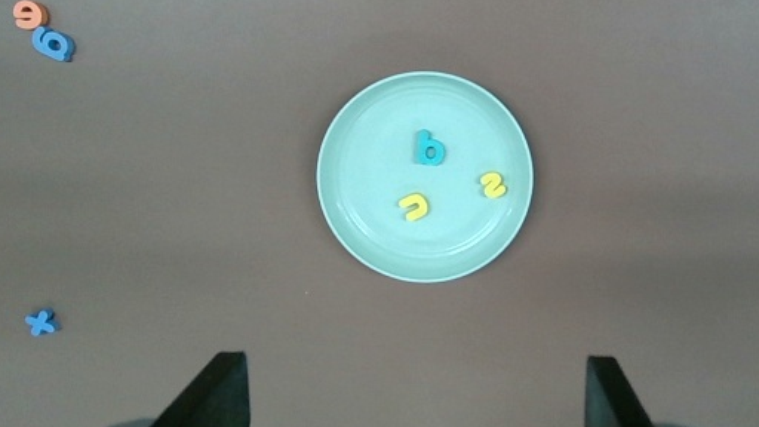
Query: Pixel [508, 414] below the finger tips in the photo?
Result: Yes.
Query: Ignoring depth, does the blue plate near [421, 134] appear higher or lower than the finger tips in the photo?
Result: The blue plate near [421, 134] is higher in the photo.
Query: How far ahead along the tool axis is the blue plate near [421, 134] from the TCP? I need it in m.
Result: 0.382 metres from the fingertips.
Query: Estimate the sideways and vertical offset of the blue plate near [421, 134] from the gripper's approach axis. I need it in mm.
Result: It's 22 millimetres left and 40 millimetres up.
